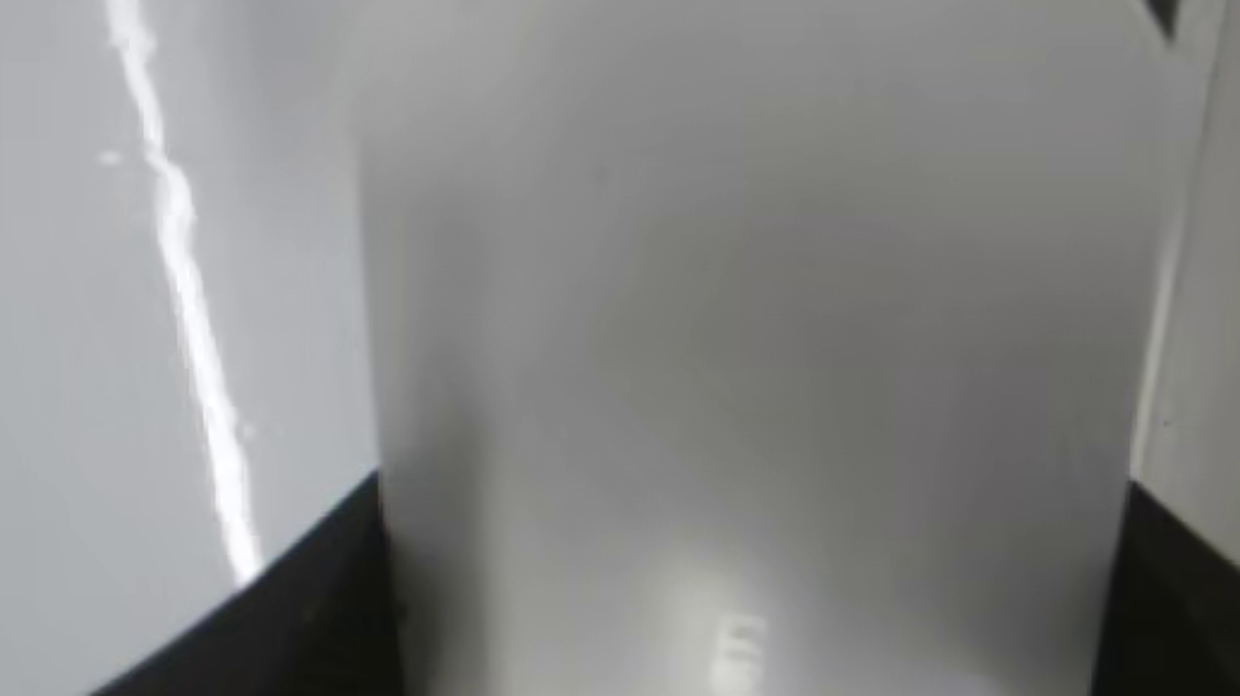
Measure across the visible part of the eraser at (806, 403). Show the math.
True size ≈ 6.2 cm
Edges: (377, 403), (1135, 403)
Apparent size = 1135 − 377 = 758 px
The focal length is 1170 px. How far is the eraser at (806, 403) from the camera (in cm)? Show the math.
Distance = focal length × true size ÷ apparent size = 1170 × 6.2 ÷ 758 = 9.6 cm
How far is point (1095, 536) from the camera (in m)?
0.098
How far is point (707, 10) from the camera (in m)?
0.086
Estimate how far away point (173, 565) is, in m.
0.172
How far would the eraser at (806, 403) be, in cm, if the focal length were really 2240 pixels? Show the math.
Distance = focal length × true size ÷ apparent size = 2240 × 6.2 ÷ 758 = 18.3 cm
